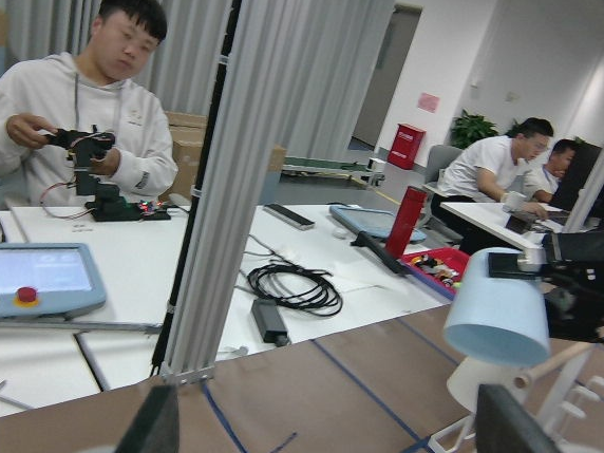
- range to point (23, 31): 286 cm
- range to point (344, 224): 161 cm
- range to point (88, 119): 146 cm
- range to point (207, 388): 65 cm
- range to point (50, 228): 106 cm
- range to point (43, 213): 111 cm
